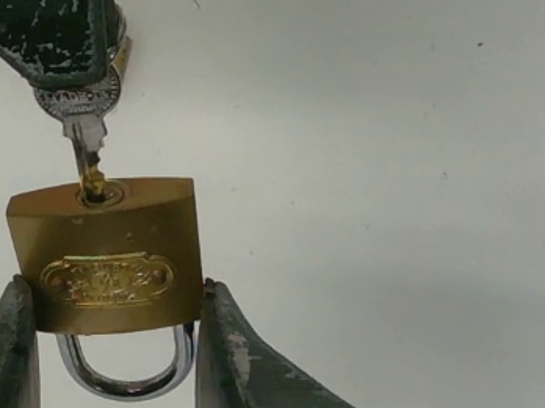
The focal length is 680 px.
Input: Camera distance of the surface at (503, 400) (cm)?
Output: Around 37.2 centimetres.
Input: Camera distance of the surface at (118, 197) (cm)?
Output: Around 12.9 centimetres.
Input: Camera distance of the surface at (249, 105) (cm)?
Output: Around 42.9 centimetres.
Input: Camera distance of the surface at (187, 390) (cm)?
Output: Around 8.5 centimetres.
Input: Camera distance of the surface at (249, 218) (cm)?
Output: Around 44.7 centimetres.
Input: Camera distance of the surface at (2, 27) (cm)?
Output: Around 9.6 centimetres.
